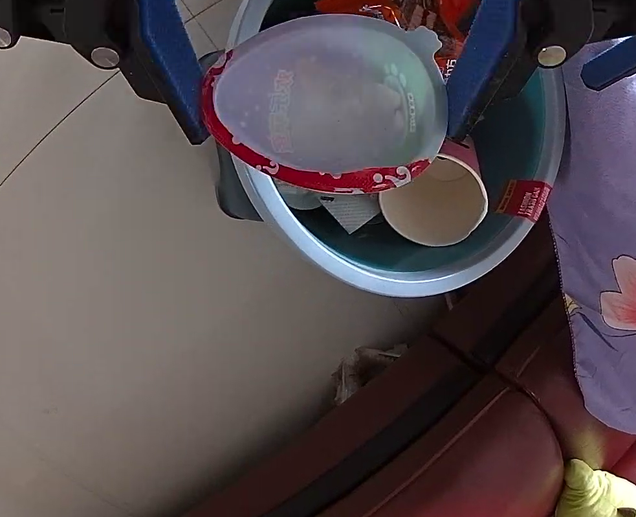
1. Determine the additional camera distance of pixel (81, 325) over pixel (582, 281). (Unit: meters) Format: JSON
{"estimate_m": 0.256}
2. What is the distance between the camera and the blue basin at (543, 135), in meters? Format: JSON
{"estimate_m": 0.246}
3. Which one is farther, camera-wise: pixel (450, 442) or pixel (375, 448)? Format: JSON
{"estimate": "pixel (375, 448)"}
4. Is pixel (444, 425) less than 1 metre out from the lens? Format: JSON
{"estimate": true}
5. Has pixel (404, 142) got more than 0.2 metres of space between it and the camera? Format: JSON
{"estimate": false}
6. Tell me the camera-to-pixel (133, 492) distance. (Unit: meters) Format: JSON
{"estimate_m": 0.708}
